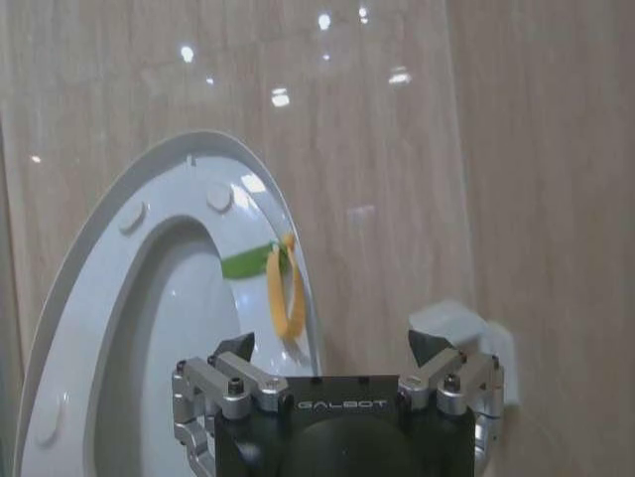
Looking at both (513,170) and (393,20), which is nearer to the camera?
(513,170)

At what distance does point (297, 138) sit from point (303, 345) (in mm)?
449

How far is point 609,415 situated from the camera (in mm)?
343

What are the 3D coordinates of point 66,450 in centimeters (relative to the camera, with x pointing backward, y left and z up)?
(-37.8, 30.1, -18.6)

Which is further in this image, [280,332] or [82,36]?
[82,36]

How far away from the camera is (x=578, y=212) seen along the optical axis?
0.362m

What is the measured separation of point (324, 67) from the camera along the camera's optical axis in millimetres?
719

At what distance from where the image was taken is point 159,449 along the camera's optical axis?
43.3 cm

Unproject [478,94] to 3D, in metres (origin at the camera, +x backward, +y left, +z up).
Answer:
(-0.584, -0.289, 0.200)

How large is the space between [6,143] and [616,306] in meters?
1.207

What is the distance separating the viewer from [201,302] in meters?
0.453

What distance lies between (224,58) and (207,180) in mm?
388

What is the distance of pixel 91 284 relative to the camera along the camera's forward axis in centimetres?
43.4

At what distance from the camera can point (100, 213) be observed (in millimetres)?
464

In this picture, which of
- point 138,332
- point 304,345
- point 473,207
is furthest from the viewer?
point 473,207

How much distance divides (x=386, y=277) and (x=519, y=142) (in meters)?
0.324

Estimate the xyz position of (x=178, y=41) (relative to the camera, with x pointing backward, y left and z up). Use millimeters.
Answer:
(-753, 334, 352)

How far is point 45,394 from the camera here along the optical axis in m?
0.400

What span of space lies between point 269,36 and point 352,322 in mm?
519

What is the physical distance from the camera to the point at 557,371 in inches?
16.73

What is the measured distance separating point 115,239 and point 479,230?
63.0 centimetres

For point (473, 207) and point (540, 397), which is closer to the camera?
point (540, 397)

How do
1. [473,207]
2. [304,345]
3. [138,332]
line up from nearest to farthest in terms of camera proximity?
[304,345]
[138,332]
[473,207]
